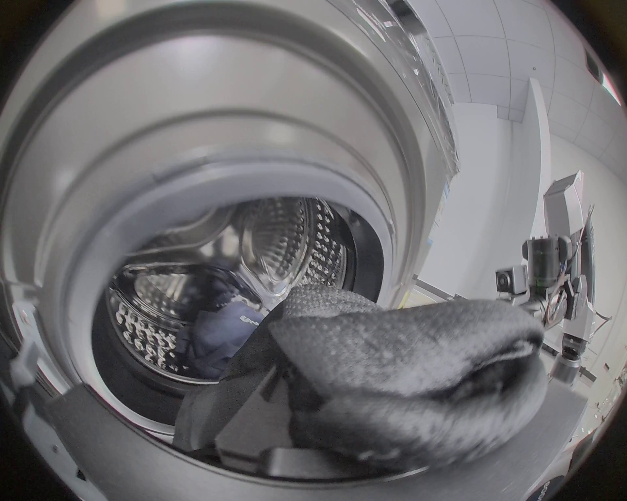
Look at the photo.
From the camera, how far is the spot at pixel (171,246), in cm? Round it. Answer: 28 centimetres
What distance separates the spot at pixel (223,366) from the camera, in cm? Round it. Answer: 23 centimetres
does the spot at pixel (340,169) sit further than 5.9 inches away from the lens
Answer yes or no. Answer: no
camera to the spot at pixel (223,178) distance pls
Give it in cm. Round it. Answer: 6 centimetres
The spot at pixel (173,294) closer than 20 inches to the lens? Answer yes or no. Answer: yes
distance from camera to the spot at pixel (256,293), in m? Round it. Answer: 0.45 metres
